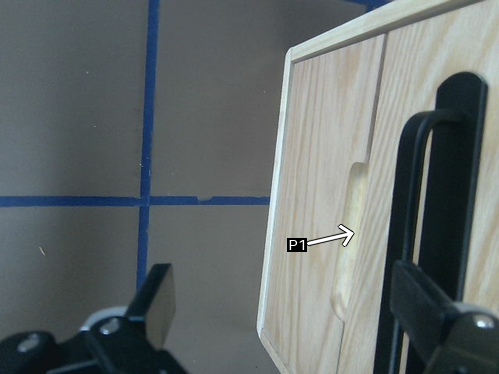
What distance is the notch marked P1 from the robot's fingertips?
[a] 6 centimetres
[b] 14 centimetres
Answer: b
